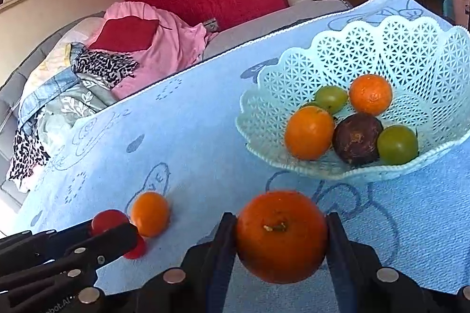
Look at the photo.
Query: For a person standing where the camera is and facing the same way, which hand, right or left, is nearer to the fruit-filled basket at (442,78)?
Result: Right
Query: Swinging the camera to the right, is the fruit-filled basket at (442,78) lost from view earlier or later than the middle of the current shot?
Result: Later
